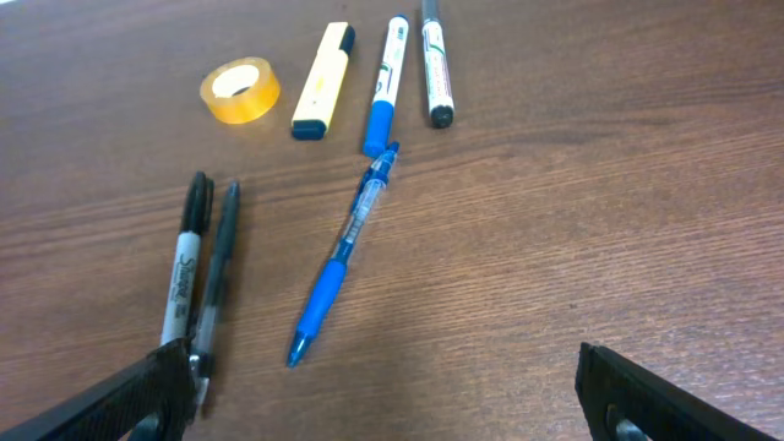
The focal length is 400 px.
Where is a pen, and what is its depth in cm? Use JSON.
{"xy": [374, 181], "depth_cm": 23.6}
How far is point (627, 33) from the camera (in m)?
0.283
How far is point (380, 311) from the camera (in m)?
0.203
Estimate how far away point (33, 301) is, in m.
0.242
